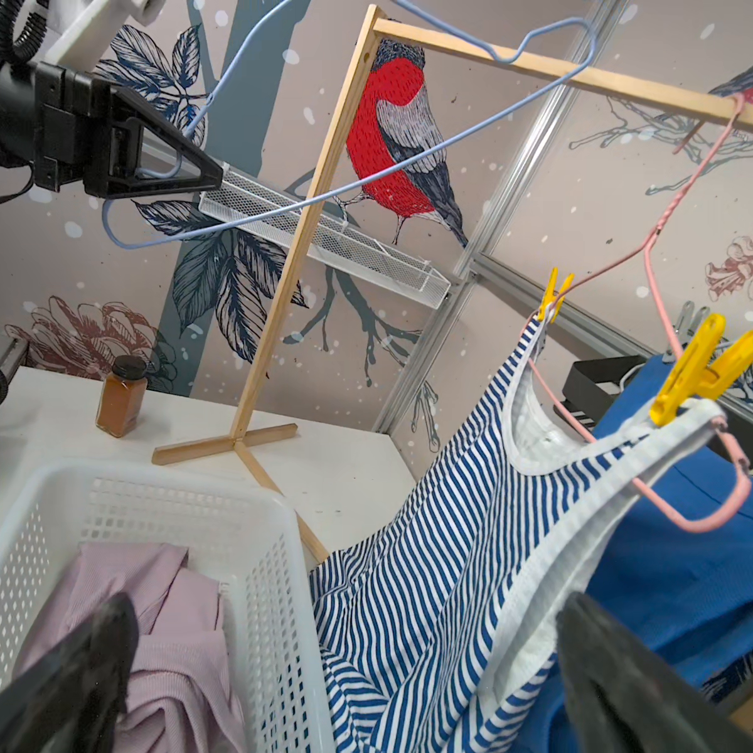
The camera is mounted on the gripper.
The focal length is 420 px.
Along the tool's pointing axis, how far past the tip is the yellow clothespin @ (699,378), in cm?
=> roughly 11.7 cm
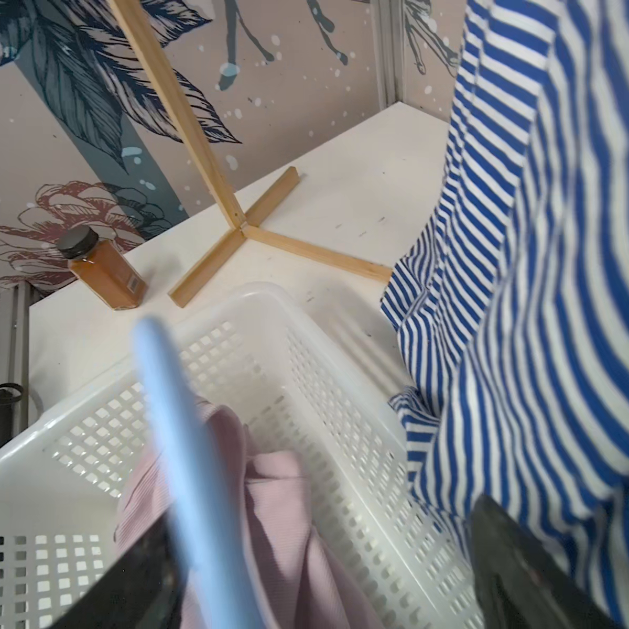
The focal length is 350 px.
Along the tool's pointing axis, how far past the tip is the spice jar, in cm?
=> roughly 33.8 cm
